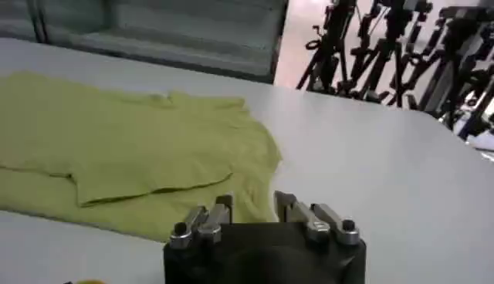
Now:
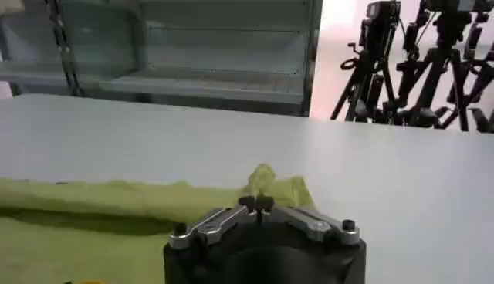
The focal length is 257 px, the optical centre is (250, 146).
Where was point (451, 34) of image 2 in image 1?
[396, 28]
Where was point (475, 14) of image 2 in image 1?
[416, 13]
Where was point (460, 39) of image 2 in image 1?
[402, 34]
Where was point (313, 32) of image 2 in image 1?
[285, 9]
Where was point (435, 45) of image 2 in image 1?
[384, 37]
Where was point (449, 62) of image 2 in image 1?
[393, 53]
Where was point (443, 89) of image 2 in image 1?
[386, 75]
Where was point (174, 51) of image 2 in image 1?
[148, 12]
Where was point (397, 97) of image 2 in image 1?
[349, 79]
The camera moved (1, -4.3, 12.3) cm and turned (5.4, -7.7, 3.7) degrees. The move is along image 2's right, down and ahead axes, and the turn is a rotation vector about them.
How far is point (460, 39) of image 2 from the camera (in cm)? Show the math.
Same point in image 1: (402, 34)
Lens distortion: small
Without the rotation = (402, 34) rotated by (-5.4, 7.7, -3.7) degrees = (438, 42)
Parallax in x = 438 - 460 = -22 px
Pixels from centre = 438 - 250 = 188 px
Depth = (focal length · move right - pixels from centre · move ahead) / parallax = (257 · 1 - 188 · 12.3) / (-22) = (257 - 2312.4) / (-22) = -2055.4 / (-22) = 93.4 cm
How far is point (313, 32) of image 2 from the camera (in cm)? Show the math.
Same point in image 1: (285, 9)
Lens distortion: small
Without the rotation = (285, 9) rotated by (-5.4, 7.7, -3.7) degrees = (311, 33)
Parallax in x = 311 - 313 = -2 px, too small to triangulate
Depth ≈ 79.2 cm
